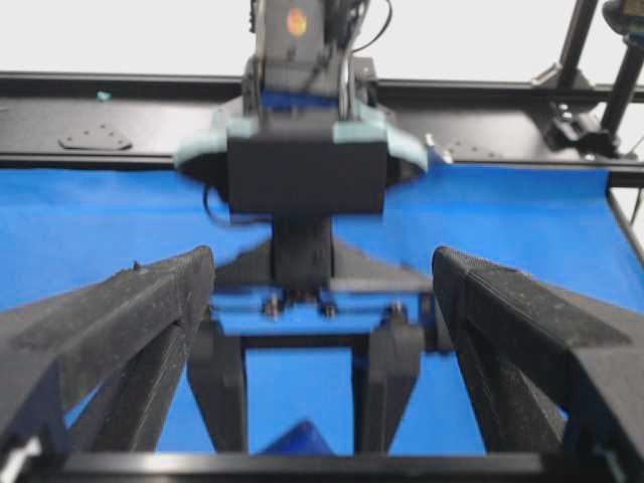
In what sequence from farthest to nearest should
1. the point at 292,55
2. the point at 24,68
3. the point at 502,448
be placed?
the point at 24,68, the point at 292,55, the point at 502,448

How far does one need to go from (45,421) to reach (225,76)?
2.377ft

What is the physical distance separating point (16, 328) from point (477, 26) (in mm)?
908

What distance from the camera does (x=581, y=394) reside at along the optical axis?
0.287ft

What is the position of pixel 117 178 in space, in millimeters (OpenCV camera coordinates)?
(-192, -58, 635)

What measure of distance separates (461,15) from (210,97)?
387mm

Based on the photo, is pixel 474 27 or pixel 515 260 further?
pixel 474 27

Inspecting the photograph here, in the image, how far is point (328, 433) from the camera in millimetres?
437

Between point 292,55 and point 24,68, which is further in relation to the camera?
point 24,68

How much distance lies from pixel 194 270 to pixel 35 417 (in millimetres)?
63

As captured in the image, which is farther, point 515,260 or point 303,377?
point 515,260

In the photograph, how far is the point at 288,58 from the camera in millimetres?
264

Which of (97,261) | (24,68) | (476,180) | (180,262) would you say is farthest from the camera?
(24,68)

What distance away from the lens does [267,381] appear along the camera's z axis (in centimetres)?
46.8

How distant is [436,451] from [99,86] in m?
0.584

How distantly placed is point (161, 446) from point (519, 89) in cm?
58.7

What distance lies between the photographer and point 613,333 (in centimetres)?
9.7

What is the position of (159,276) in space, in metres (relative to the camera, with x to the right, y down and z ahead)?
(-0.032, 0.008, 0.134)

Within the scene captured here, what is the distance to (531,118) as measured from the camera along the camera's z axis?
2.463 feet

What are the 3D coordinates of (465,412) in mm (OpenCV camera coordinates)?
(109, 124, 453)

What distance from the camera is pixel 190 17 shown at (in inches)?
37.08

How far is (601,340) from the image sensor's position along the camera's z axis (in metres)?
0.095

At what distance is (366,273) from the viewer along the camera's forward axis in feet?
0.922
